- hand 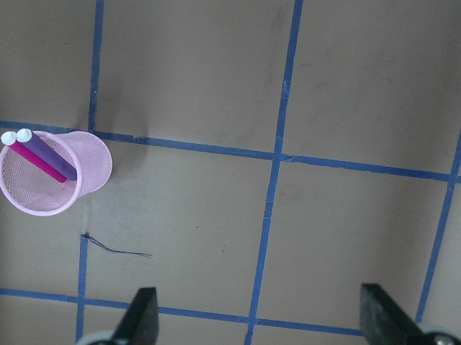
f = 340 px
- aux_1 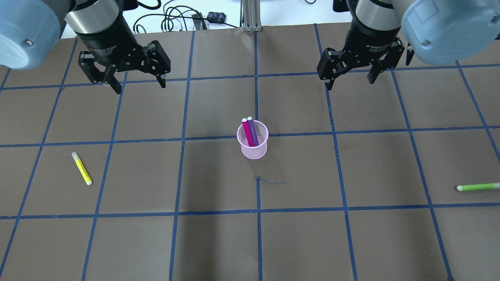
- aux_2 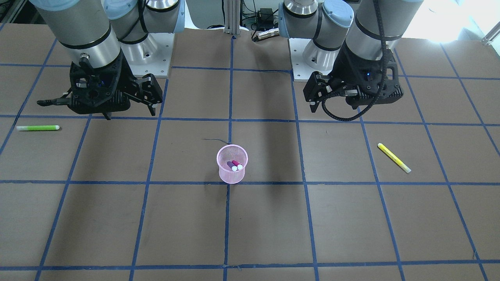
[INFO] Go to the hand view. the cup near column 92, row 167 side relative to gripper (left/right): Left
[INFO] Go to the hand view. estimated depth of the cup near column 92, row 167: 39 centimeters
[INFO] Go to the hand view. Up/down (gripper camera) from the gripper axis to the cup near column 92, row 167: Up
